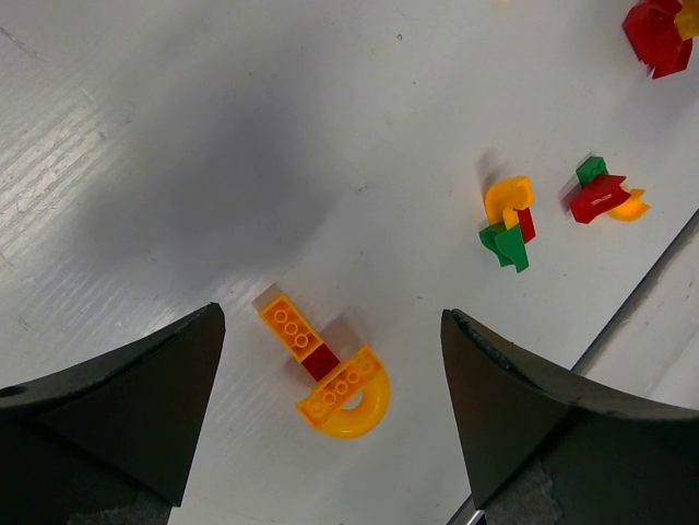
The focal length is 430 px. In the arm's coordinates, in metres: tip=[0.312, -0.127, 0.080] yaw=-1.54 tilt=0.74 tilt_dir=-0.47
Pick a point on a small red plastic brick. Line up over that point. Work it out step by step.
Small red plastic brick: pixel (321, 361)
Where the gripper would land: (278, 265)
Error right in the picture ≈ 0.018 m
Error up in the picture ≈ -0.051 m
Picture right, in the arm's axes = (cos(yaw), sin(yaw)) = (cos(-1.54), sin(-1.54)) = (0.031, -1.000)
Picture up, in the arm's axes = (-sin(yaw), cos(yaw)) = (1.000, 0.031)
Move = error right * picture right + error up * picture up = 0.018 * (0.031, -1.000) + (-0.051) * (1.000, 0.031) = (-0.050, -0.020) m
New position = tip + move = (0.312, -0.127) + (-0.050, -0.020) = (0.262, -0.147) m
Length of the move = sqrt((-0.050)^2 + (-0.020)^2) = 0.054 m
Lined up to begin with (within 0.02 m)? 0.054 >= 0.02, so no
